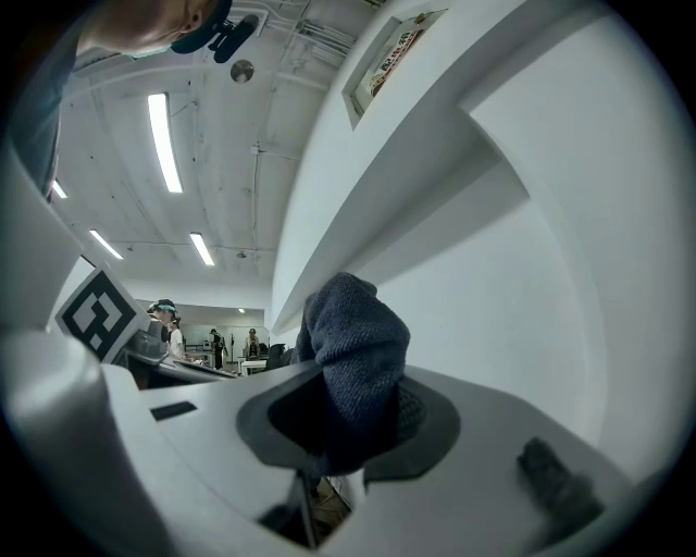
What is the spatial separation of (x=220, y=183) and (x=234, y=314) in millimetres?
4778

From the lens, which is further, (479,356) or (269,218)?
(269,218)

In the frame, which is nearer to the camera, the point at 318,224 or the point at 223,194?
the point at 318,224

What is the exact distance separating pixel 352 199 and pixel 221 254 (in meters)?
3.904

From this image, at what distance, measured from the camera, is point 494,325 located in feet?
0.742

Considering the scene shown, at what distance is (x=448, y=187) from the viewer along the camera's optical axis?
31.3cm

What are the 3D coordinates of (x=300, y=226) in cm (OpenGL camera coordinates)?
(-29.1, 29.4, -88.8)

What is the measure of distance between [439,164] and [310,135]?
155.2 centimetres

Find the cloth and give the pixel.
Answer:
[353, 326]

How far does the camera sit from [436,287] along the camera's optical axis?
341mm

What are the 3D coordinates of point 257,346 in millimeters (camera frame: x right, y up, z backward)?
(-3105, -2234, -4736)

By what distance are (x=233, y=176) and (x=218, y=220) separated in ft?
3.228

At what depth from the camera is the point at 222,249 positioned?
9.531 ft

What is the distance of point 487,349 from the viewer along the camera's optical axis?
0.750ft

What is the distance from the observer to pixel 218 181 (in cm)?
167.0

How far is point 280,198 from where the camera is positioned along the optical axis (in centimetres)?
218.6

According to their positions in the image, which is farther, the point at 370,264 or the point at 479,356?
the point at 370,264

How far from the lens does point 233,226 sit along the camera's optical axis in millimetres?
2486
